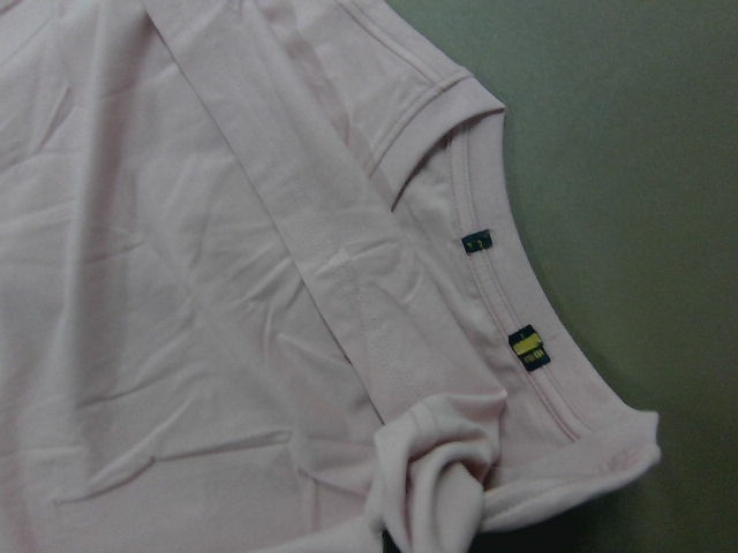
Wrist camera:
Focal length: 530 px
What depth does the camera see the neckline at (497, 230) at? Measure in cm. Just the number. Answer: 23.3
